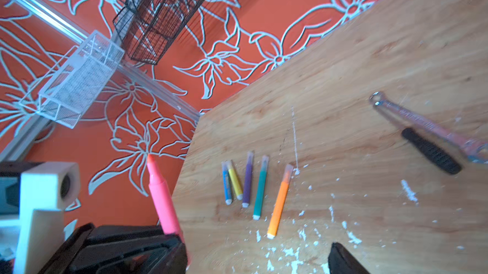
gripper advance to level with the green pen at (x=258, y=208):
226 mm.
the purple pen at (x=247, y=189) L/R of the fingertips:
Left.
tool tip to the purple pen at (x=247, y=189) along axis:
280 mm.
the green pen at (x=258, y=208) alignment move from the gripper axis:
Right 3 mm, then down 189 mm.
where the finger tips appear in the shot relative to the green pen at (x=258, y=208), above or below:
Below.
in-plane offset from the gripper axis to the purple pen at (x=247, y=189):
Left 22 mm, then down 187 mm.
